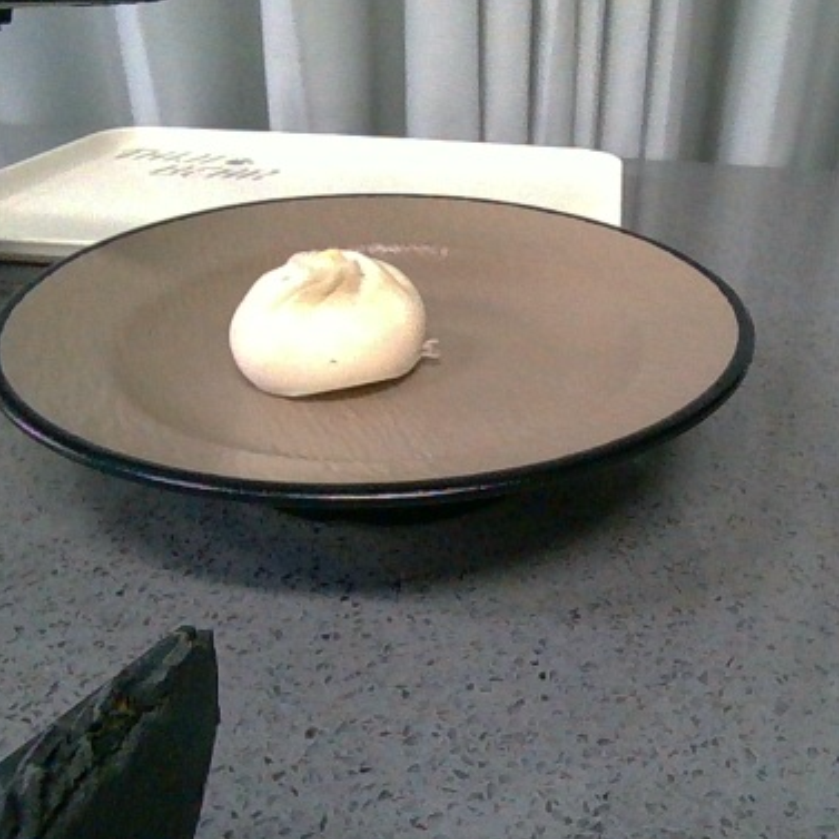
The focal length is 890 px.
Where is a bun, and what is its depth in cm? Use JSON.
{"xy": [326, 321], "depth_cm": 25.1}
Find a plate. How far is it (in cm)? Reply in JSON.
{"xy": [708, 357], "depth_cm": 24.5}
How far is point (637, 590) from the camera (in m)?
0.229
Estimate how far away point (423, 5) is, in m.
0.643
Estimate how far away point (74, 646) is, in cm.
20.8
